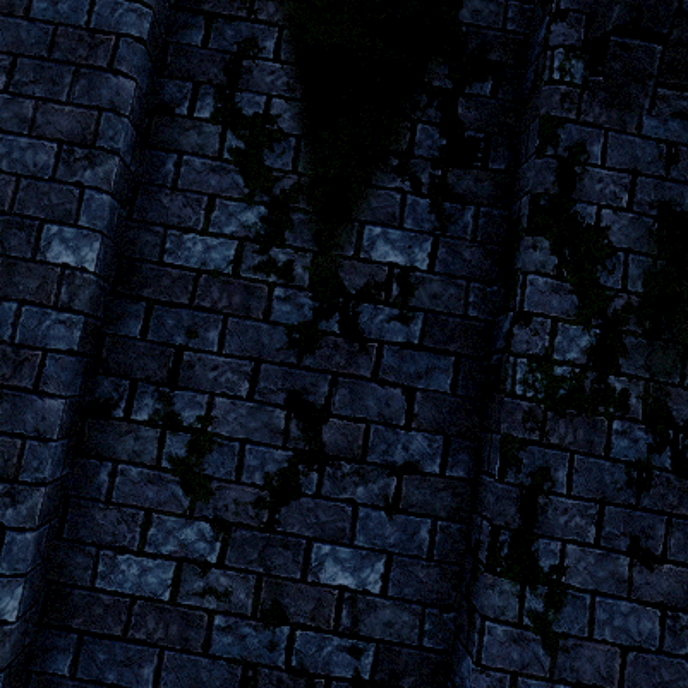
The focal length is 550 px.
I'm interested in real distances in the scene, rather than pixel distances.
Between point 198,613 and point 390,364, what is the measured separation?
146 cm

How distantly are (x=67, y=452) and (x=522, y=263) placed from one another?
2.25 metres

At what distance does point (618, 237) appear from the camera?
8.52 ft

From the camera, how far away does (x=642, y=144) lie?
8.66ft

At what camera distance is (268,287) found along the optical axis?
2.67 metres

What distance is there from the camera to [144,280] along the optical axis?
2.60 meters

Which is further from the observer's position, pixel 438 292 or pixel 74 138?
pixel 438 292

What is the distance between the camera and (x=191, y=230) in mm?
2644

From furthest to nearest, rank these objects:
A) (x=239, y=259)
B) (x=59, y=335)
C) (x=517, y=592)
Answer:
(x=239, y=259), (x=517, y=592), (x=59, y=335)

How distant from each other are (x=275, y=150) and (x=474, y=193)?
1036mm

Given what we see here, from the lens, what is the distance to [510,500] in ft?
8.06

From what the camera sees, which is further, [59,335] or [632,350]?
[632,350]

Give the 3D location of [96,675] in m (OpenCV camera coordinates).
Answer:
(-1.12, 1.49, 2.47)

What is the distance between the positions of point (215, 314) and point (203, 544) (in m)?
1.08

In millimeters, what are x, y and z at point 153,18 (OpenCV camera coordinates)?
(-924, -1581, 2479)

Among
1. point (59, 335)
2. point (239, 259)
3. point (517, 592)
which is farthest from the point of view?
point (239, 259)

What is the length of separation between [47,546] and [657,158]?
130 inches

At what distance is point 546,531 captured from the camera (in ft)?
8.10

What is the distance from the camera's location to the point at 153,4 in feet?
8.01

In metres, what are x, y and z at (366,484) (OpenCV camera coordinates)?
(0.09, 0.66, 2.67)

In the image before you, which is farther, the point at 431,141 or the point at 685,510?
the point at 431,141

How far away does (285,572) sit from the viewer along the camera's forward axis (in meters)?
2.60

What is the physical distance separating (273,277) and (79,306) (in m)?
0.91
